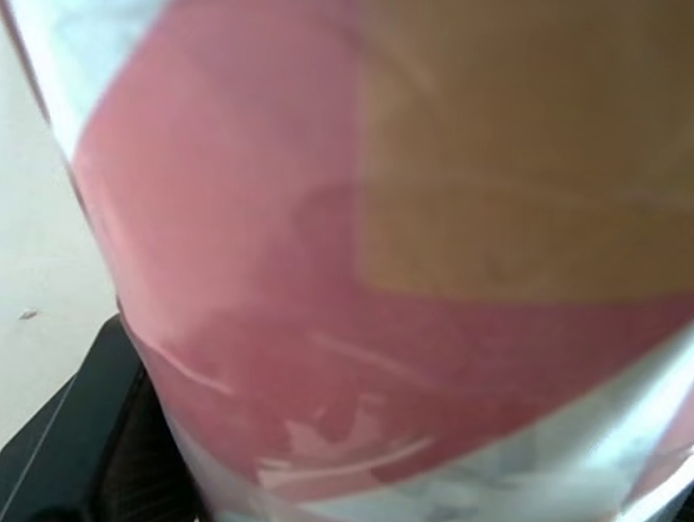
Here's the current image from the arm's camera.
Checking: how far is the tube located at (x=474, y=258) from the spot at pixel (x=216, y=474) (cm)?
3.4 cm
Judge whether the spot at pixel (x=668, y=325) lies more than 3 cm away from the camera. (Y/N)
Y
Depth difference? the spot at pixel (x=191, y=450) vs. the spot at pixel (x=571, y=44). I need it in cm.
2.5 cm
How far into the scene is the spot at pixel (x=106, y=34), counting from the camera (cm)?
4.7 cm
